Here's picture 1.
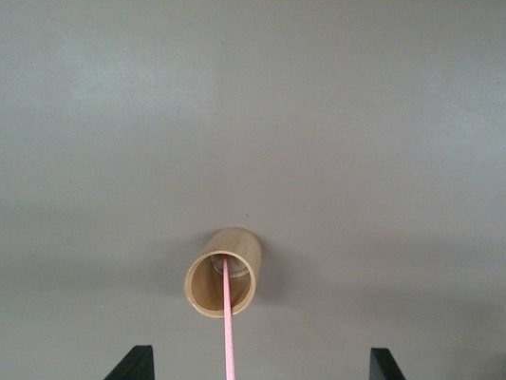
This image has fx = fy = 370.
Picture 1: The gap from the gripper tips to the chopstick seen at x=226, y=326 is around 253 millimeters.
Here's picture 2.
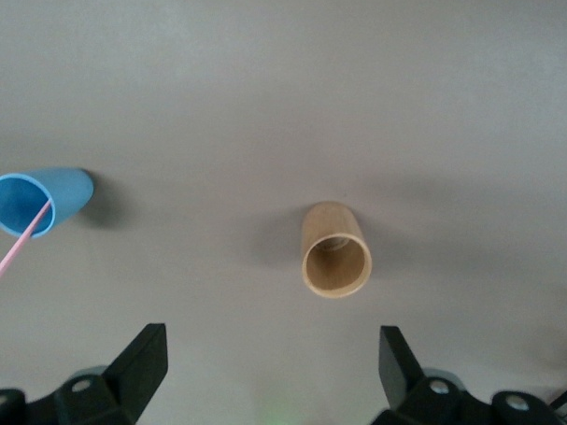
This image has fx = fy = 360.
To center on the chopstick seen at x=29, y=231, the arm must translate left.
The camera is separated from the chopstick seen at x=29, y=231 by 430 millimeters.
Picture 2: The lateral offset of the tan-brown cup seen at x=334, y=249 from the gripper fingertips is 64 millimeters to the right.
